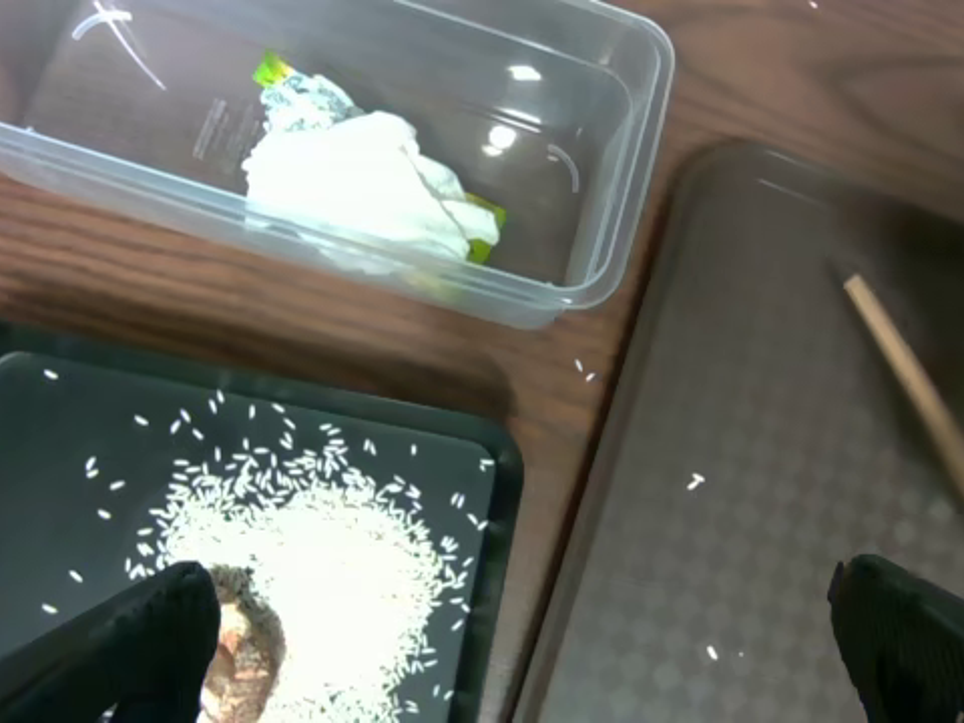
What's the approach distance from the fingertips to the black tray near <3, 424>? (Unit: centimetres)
Around 19 centimetres to go.
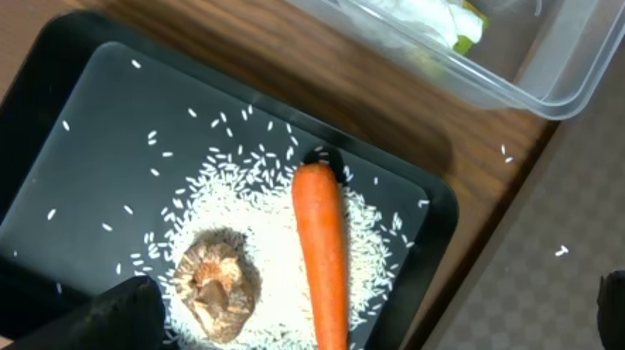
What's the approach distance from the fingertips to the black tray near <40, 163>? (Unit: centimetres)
Around 19 centimetres to go.
